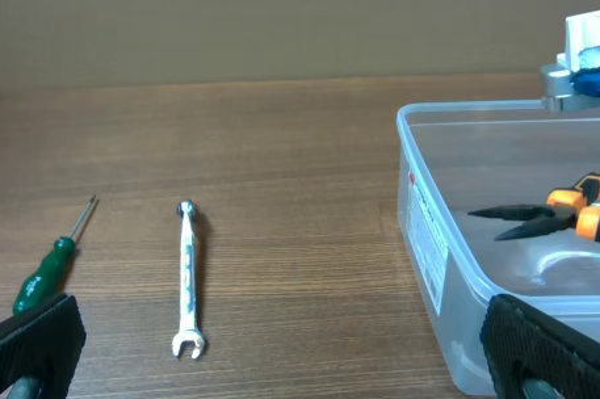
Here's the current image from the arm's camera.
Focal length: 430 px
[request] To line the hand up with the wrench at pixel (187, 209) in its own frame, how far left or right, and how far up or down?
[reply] Left: 8.1 cm and down: 11.4 cm
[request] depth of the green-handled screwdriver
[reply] 29.4 cm
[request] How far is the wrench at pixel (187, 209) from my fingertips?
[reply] 26.5 cm
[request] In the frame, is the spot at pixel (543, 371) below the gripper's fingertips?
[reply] Yes
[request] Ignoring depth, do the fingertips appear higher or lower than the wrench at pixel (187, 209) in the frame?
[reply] Lower
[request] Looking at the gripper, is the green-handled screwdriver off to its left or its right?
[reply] Left
